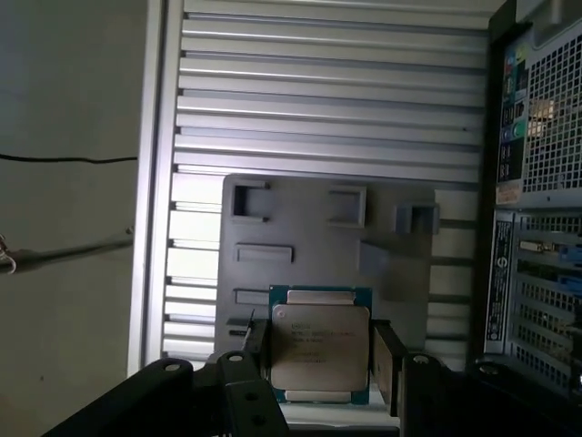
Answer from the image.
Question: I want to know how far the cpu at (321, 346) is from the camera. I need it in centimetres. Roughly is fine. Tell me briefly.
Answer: Close to 16 cm.

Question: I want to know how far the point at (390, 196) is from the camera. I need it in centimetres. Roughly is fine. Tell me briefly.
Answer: Close to 37 cm.

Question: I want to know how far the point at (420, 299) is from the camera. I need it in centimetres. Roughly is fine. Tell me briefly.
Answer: Close to 37 cm.

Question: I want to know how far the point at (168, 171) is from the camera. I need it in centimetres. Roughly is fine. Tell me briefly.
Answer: Close to 38 cm.

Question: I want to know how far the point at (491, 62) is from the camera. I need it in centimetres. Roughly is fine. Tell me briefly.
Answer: Close to 35 cm.

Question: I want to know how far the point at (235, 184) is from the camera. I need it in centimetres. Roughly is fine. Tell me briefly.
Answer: Close to 33 cm.

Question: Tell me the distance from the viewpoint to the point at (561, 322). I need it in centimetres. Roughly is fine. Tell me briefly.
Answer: Depth: 28 cm.

